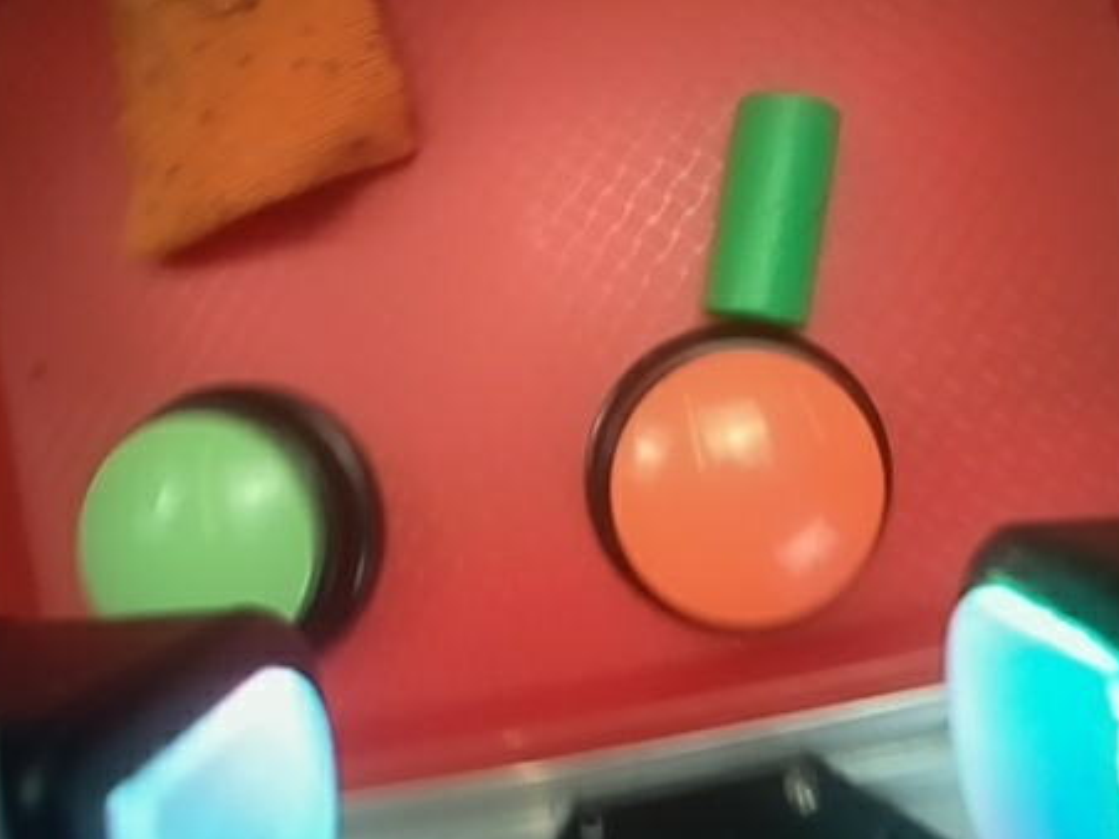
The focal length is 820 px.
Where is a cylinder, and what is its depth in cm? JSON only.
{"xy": [776, 209], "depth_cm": 22.1}
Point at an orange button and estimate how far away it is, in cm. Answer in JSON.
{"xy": [743, 476], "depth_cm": 21.4}
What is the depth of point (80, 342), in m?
0.255
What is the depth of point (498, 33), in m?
0.254
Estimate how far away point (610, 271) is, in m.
0.249
